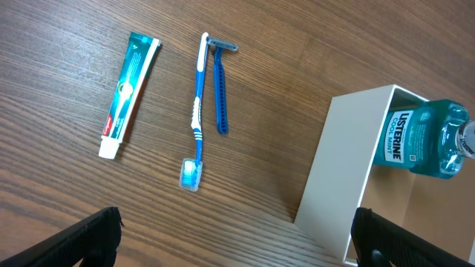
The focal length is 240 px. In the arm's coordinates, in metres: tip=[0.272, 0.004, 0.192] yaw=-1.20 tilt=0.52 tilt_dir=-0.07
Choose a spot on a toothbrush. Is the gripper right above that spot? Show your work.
Toothbrush: pixel (191, 166)
Where the gripper would land: (198, 164)
Error right in the image ≈ -0.007 m
Error up in the image ≈ -0.002 m
Image right, in the arm's axes = (cos(yaw), sin(yaw)) = (cos(-1.20), sin(-1.20)) = (0.362, -0.932)
Image up, in the arm's axes = (-sin(yaw), cos(yaw)) = (0.932, 0.362)
Move = error right * image right + error up * image up = -0.007 * (0.362, -0.932) + (-0.002) * (0.932, 0.362) = (-0.004, 0.006) m
Target = tip + move = (0.272, 0.004) + (-0.004, 0.006) = (0.268, 0.010) m
Distance to move = sqrt((-0.004)^2 + 0.006^2) = 0.007 m
Lined up (within 0.02 m)? 0.007 < 0.02, so yes
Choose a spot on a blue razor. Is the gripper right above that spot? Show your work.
Blue razor: pixel (223, 44)
Where the gripper would land: (198, 164)
Error right in the image ≈ 0.029 m
Error up in the image ≈ 0.144 m
Image right, in the arm's axes = (cos(yaw), sin(yaw)) = (cos(-1.20), sin(-1.20)) = (0.362, -0.932)
Image up, in the arm's axes = (-sin(yaw), cos(yaw)) = (0.932, 0.362)
Move = error right * image right + error up * image up = 0.029 * (0.362, -0.932) + 0.144 * (0.932, 0.362) = (0.145, 0.025) m
Target = tip + move = (0.272, 0.004) + (0.145, 0.025) = (0.417, 0.029) m
Distance to move = sqrt(0.145^2 + 0.025^2) = 0.147 m
Lined up (within 0.02 m)? 0.147 >= 0.02, so no
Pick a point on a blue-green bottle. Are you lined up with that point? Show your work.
Blue-green bottle: pixel (426, 144)
Where the gripper would land: (198, 164)
Error right in the image ≈ 0.202 m
Error up in the image ≈ 0.026 m
Image right, in the arm's axes = (cos(yaw), sin(yaw)) = (cos(-1.20), sin(-1.20)) = (0.362, -0.932)
Image up, in the arm's axes = (-sin(yaw), cos(yaw)) = (0.932, 0.362)
Move = error right * image right + error up * image up = 0.202 * (0.362, -0.932) + 0.026 * (0.932, 0.362) = (0.097, -0.179) m
Target = tip + move = (0.272, 0.004) + (0.097, -0.179) = (0.369, -0.175) m
Distance to move = sqrt(0.097^2 + (-0.179)^2) = 0.204 m
Lined up (within 0.02 m)? 0.204 >= 0.02, so no
